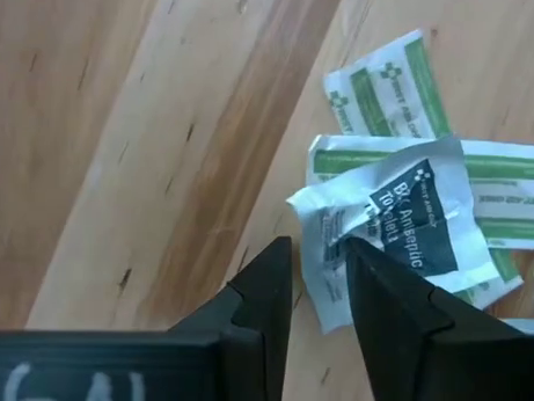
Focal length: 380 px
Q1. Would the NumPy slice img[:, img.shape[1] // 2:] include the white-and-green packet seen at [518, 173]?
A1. yes

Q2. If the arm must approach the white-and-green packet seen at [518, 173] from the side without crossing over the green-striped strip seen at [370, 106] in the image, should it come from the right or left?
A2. right

